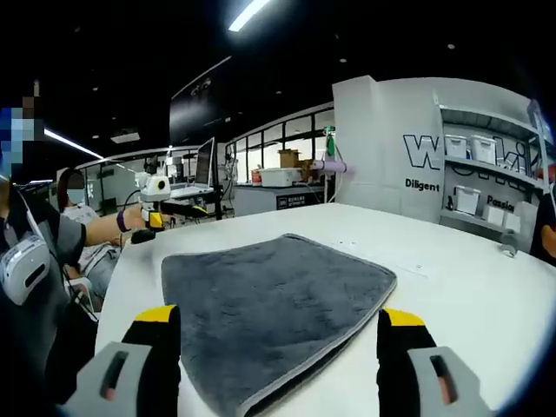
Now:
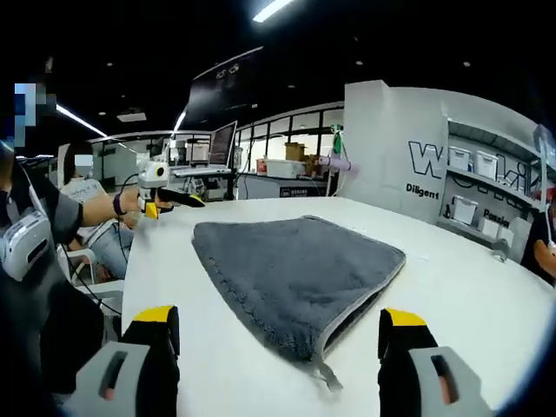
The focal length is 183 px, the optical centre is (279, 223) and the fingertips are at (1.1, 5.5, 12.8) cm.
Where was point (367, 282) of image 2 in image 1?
[335, 326]
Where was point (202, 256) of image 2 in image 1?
[165, 297]
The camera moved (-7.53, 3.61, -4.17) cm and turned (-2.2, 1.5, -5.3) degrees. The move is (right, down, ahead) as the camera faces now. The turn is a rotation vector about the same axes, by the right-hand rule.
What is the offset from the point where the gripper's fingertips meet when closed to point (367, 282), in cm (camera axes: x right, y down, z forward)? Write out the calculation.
In image 1: (335, 326)
Lens distortion: too large to triangulate
Depth by eye ≈ 24.0 cm
Right of the camera ≈ 12.9 cm
Down from the camera ≈ 8.9 cm
Offset = (right, down, depth) - fingertips = (12.9, 8.9, 24.0) - (1.1, 5.5, 12.8) = (11.8, 3.4, 11.2) cm
Between the fingers? no
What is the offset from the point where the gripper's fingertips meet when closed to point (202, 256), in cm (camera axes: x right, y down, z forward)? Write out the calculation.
In image 1: (165, 297)
Lens distortion: too large to triangulate
Depth by eye ≈ 28.4 cm
Right of the camera ≈ -12.9 cm
Down from the camera ≈ 5.6 cm
Offset = (right, down, depth) - fingertips = (-12.9, 5.6, 28.4) - (1.1, 5.5, 12.8) = (-14.0, 0.1, 15.6) cm
Between the fingers? no
